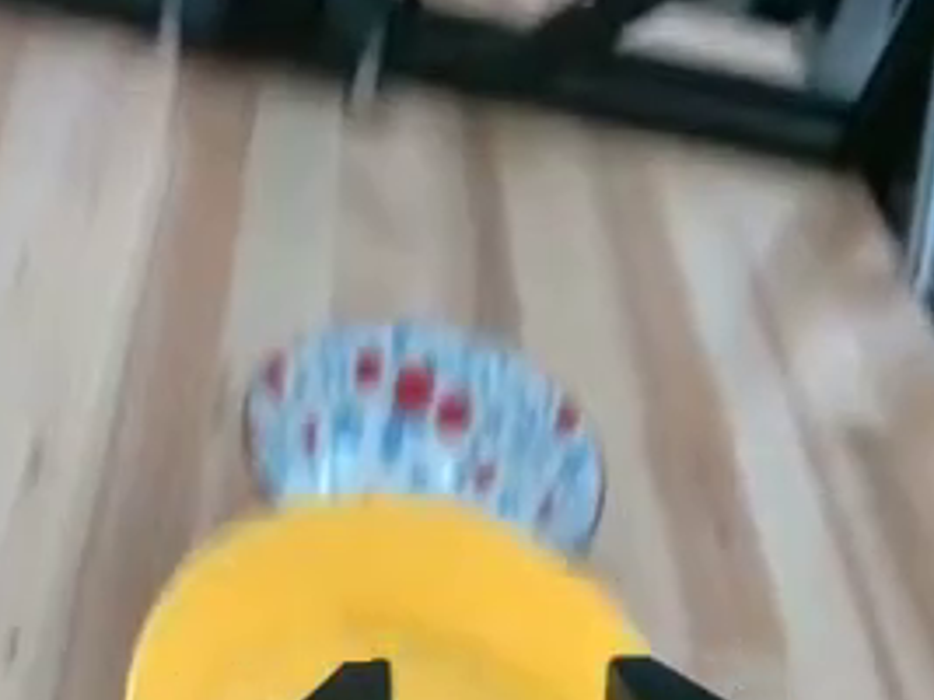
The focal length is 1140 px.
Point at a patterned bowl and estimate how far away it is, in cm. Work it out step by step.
Position in the image: (393, 407)
Opposite edges: (246, 395), (598, 454)
Size in the image = √((598 - 246)² + (454 - 395)²) = 357 px
Real size ≈ 12.3 cm
Depth = focal length × real size / size in the image = 1140 × 12.3 / 357 = 39.3 cm
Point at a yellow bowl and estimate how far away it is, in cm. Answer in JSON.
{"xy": [348, 579], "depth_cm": 26.8}
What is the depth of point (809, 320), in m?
0.570
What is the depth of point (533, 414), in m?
0.410
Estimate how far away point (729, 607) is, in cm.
42.8
